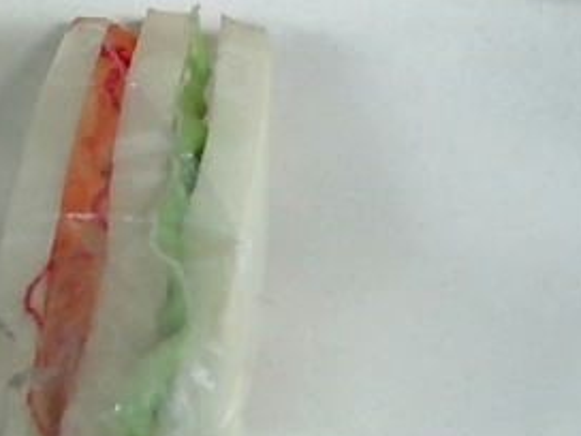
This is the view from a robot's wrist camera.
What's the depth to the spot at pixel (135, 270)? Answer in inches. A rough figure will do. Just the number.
5
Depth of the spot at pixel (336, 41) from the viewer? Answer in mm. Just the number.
233
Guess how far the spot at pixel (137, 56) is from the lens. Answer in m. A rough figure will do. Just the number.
0.16
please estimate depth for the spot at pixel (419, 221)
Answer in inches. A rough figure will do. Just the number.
10
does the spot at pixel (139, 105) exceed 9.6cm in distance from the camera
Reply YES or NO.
YES
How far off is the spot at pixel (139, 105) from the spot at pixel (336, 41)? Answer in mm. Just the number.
100
